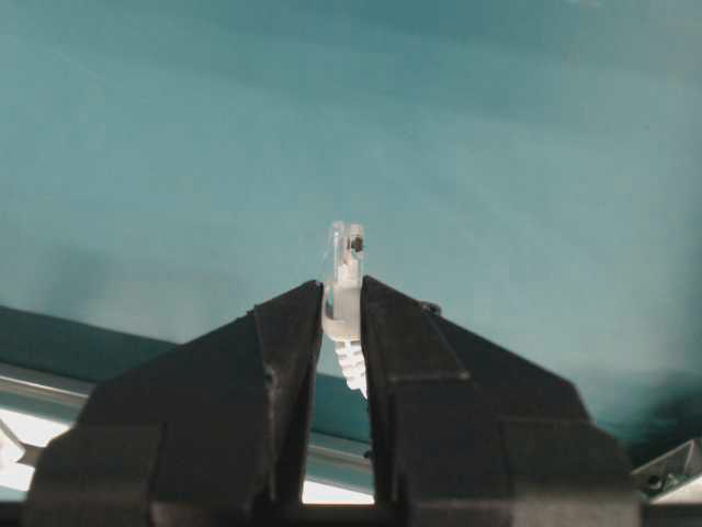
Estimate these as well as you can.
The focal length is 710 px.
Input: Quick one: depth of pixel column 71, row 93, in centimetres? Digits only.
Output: 23.3
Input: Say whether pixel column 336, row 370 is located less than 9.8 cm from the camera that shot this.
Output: No.
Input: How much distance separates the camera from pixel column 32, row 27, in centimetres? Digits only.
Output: 22.9
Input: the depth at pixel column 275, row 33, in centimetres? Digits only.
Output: 21.8
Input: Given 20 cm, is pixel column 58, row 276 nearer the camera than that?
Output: No.
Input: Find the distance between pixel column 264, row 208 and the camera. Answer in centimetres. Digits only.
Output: 23.2
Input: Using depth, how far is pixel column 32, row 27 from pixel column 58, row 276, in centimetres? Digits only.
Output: 8.2
